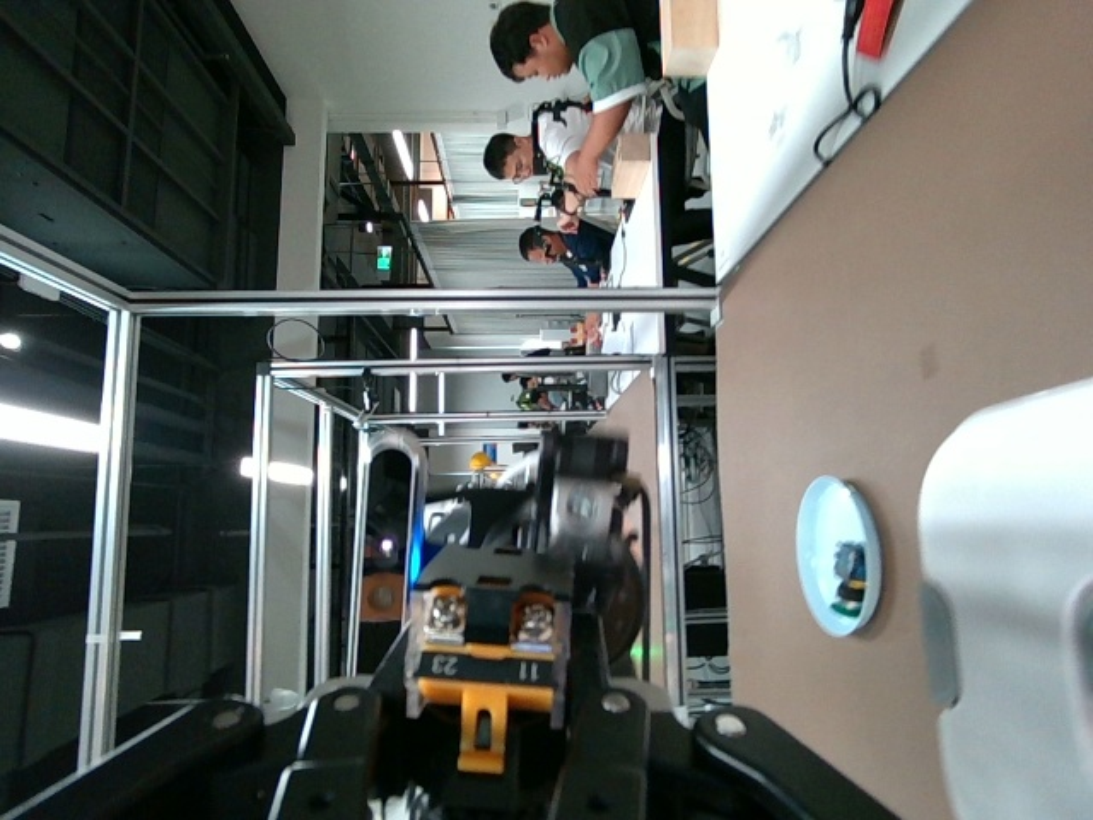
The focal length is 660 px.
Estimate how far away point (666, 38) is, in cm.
132.3
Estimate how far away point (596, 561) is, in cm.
24.3
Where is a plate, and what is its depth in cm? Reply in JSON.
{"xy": [837, 530], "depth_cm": 79.3}
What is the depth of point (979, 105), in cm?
55.2
